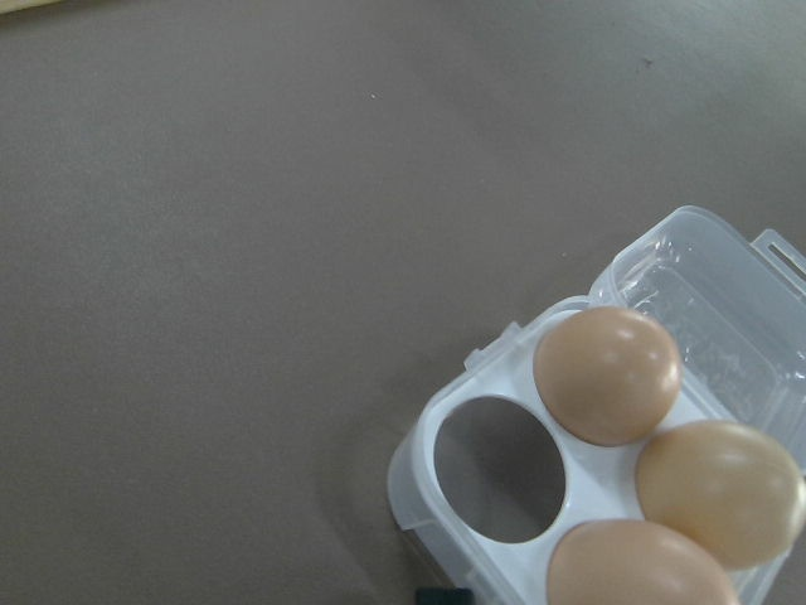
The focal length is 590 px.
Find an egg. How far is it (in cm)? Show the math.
Location: (608, 366)
Opposite edges: (559, 422), (659, 322)
Apparent size = √((659 − 559)² + (422 − 322)²) = 141 px
Actual size ≈ 4.2 cm
Distance from the camera = focal length × actual size / apparent size = 590 × 4.2 / 141 = 17.6 cm
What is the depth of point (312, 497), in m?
0.178
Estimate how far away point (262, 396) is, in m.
0.189
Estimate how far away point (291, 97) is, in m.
0.263
